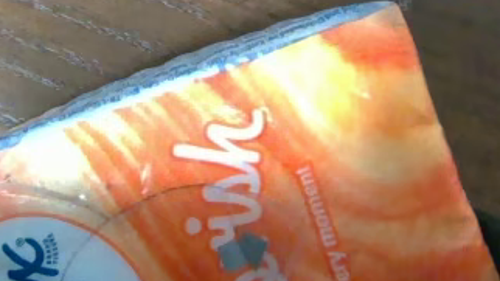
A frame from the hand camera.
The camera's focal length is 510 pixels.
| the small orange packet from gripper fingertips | 2.7 cm. |
